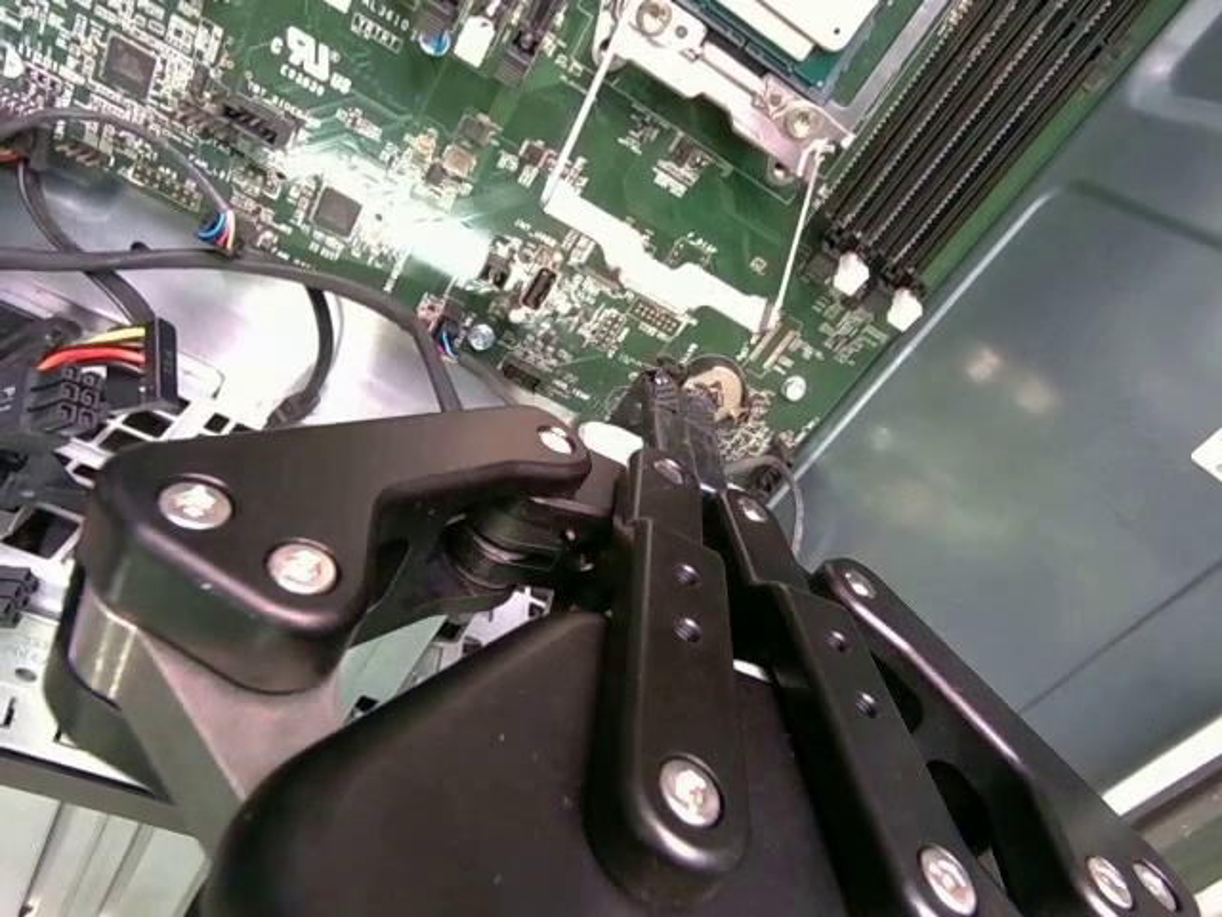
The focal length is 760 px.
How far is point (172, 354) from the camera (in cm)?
19.8
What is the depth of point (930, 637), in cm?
11.7
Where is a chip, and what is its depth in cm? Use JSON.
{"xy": [128, 67], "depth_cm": 18.9}
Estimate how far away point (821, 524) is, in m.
0.234
